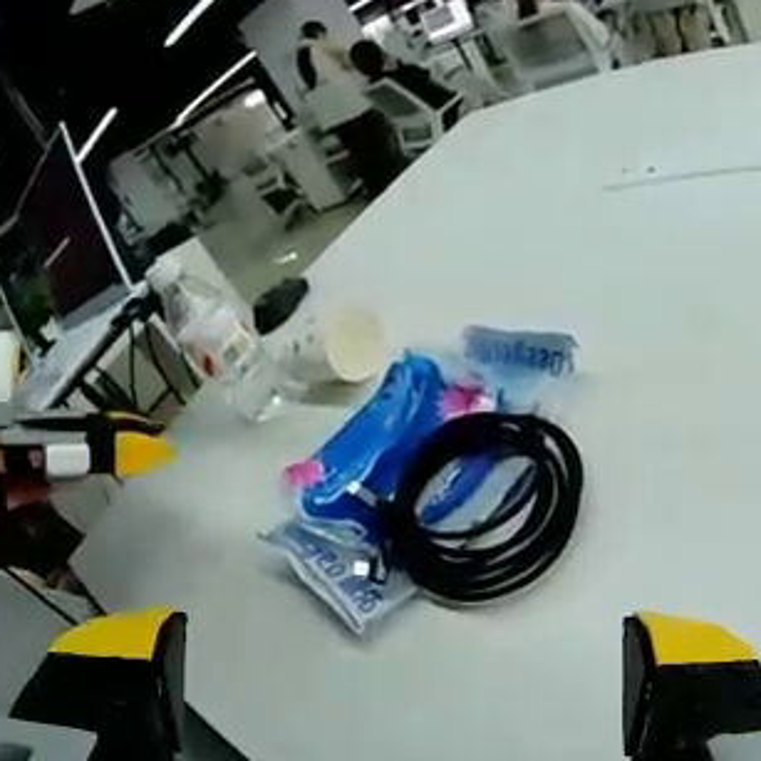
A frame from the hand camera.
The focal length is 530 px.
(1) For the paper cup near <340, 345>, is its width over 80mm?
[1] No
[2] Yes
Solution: 1
